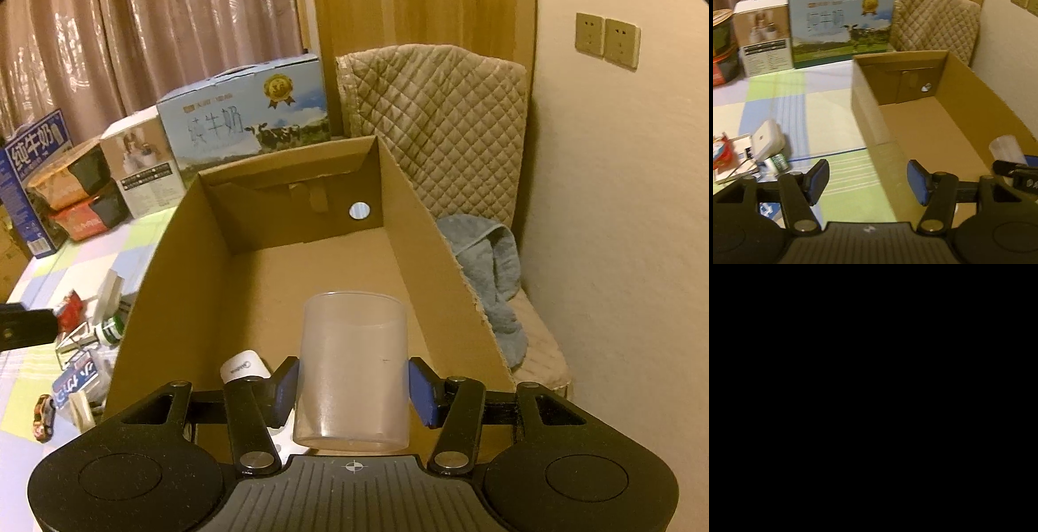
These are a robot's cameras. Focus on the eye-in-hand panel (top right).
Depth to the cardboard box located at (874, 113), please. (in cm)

Close to 29.6 centimeters.

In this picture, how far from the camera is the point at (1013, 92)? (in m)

It's roughly 0.741 meters from the lens.

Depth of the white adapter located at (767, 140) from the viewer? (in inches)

Looks like 12.4 inches.

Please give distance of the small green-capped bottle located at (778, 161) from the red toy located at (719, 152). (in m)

Straight line: 0.106 meters.

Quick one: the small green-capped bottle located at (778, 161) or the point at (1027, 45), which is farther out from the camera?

It's the point at (1027, 45).

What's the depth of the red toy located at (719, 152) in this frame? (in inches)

I'd estimate 11.3 inches.

